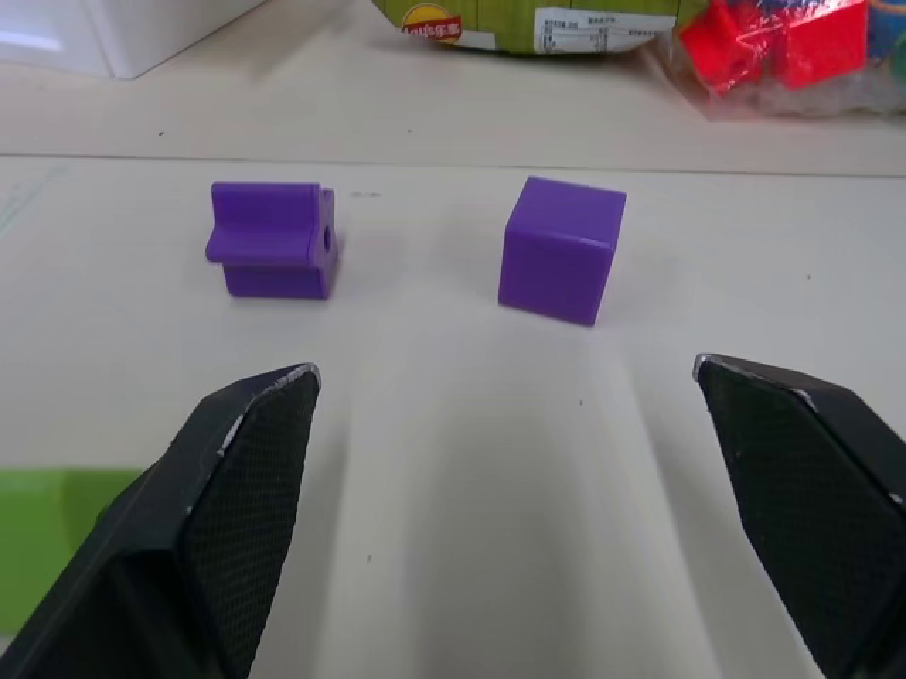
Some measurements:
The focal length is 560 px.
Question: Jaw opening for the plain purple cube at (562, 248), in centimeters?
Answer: 3.1 centimeters

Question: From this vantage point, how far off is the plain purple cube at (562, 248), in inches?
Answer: 6.2 inches

